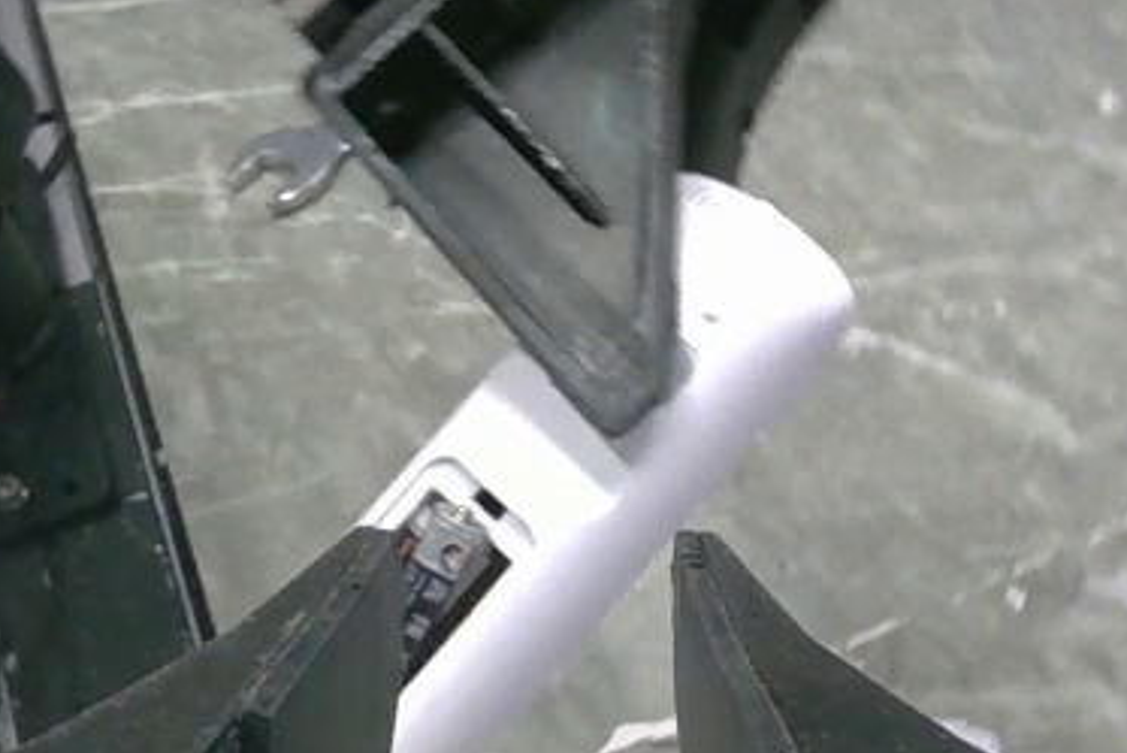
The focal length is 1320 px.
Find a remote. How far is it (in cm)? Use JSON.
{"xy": [696, 370], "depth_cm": 21.6}
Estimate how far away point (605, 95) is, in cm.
22.9
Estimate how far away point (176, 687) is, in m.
0.10
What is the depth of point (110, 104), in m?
0.62
